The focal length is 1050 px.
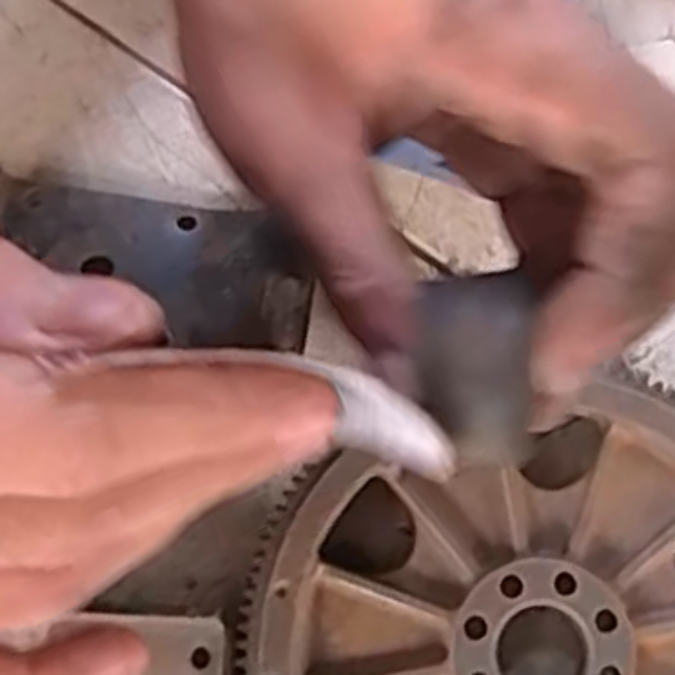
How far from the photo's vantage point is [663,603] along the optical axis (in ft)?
1.87

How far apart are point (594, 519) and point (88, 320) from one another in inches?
19.00

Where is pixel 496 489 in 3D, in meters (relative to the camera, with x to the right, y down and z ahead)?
(0.090, 0.085, 0.581)

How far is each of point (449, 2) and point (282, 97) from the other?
36 millimetres

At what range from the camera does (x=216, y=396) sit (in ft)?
0.51

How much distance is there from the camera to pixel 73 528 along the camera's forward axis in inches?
6.10

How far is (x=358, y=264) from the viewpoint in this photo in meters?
0.19

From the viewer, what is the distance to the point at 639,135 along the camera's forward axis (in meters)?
0.16

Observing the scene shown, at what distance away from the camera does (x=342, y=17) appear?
18.1 centimetres

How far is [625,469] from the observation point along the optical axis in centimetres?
58.3

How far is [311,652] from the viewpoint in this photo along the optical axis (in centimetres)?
57.4

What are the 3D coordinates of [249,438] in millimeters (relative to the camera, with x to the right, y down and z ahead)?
(-13, 16, 163)

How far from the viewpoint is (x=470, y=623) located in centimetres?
56.6

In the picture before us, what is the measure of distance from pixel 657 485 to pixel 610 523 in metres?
0.03

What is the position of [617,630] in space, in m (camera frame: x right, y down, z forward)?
(0.153, 0.160, 0.560)
